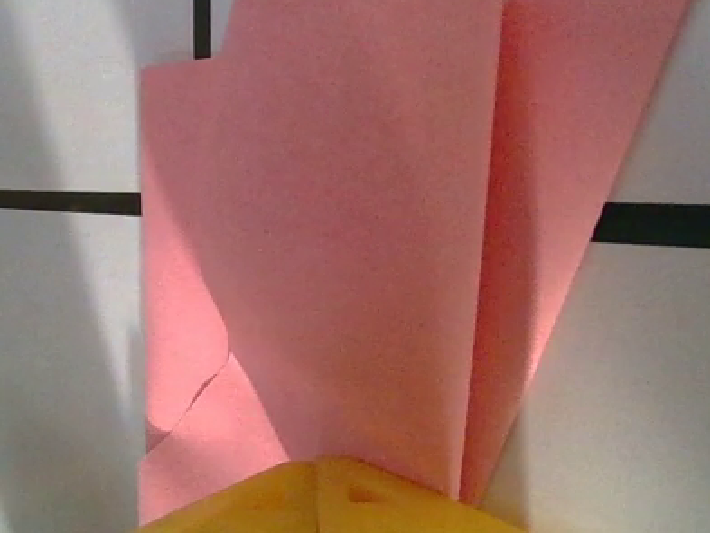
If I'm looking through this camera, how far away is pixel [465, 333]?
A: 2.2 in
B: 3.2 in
B
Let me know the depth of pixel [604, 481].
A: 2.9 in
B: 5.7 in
A
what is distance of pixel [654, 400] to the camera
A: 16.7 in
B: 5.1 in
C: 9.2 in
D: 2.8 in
D
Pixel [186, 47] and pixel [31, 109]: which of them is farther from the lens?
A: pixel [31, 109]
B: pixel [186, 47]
A
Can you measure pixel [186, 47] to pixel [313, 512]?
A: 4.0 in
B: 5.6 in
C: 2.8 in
C
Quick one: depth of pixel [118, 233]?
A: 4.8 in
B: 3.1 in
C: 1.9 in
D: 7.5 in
A
